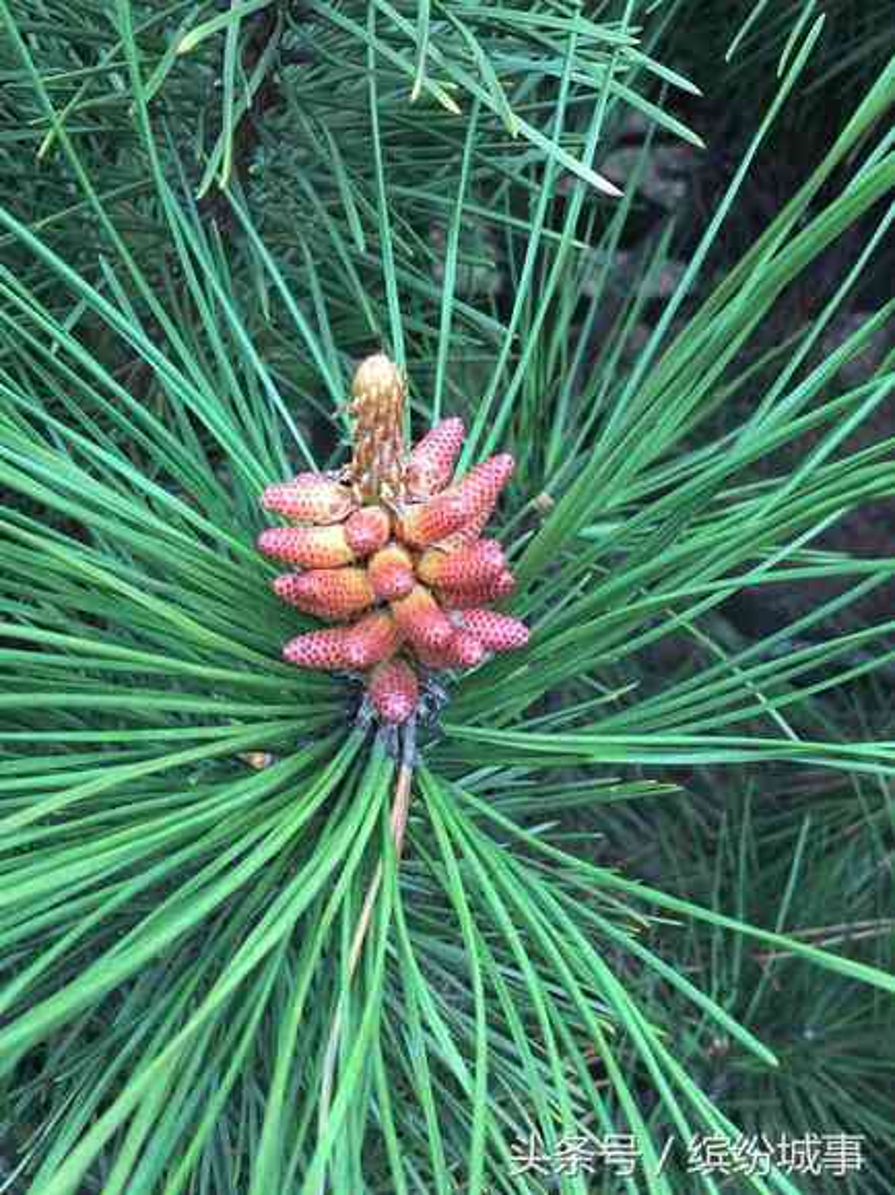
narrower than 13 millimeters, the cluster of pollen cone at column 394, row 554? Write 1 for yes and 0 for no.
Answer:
0
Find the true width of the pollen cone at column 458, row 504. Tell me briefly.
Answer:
6 millimeters, roughly.
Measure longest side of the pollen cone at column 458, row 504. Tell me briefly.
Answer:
Approximately 15 millimeters.
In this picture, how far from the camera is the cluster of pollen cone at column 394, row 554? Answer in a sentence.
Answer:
I'd say 252 millimeters.
